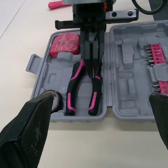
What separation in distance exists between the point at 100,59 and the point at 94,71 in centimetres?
1.9

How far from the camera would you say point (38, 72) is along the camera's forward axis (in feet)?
0.81

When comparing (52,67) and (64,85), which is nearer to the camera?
(64,85)

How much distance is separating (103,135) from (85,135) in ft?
0.08

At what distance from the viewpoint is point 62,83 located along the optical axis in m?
0.23

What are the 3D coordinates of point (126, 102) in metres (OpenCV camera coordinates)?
(0.063, 0.026, 0.199)

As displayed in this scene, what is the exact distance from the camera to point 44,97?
88mm

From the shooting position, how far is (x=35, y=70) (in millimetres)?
246

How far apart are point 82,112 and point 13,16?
1.341 feet

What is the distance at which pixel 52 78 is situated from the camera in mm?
250

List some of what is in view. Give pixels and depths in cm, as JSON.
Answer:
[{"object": "red tape measure", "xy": [64, 43], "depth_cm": 27.5}, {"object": "pink bit strip", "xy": [157, 55], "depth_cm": 21.8}]

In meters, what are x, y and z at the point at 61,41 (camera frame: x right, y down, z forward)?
(-0.046, -0.086, 0.281)

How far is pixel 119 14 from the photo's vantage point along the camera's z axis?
0.16m

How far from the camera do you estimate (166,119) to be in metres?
0.08

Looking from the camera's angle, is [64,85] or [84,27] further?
[64,85]

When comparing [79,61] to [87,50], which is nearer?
[87,50]

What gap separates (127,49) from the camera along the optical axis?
0.24 meters
